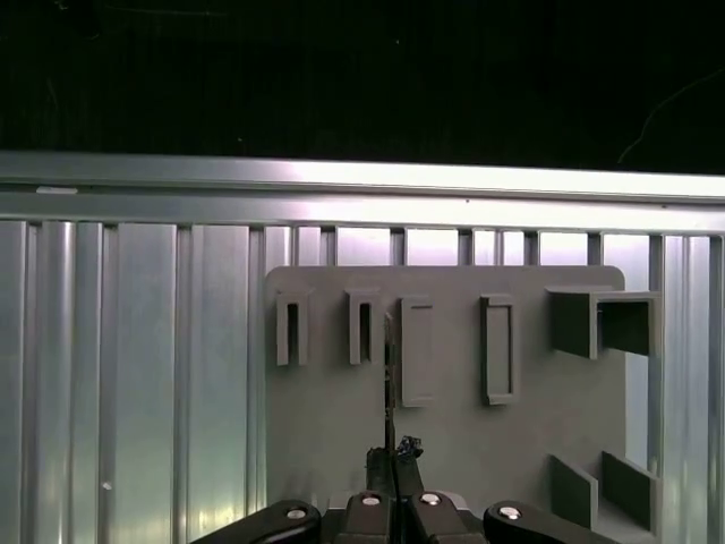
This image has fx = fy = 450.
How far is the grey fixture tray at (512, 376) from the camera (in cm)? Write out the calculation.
Real size ≈ 20.5 cm
Opposite edges: (266, 404), (623, 404)
Apparent size = 623 - 266 = 357 px
Distance = focal length × real size / apparent size = 450 × 20.5 / 357 = 25.8 cm
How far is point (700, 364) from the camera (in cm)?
27.3
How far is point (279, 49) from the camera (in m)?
1.045
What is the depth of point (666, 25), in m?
1.136
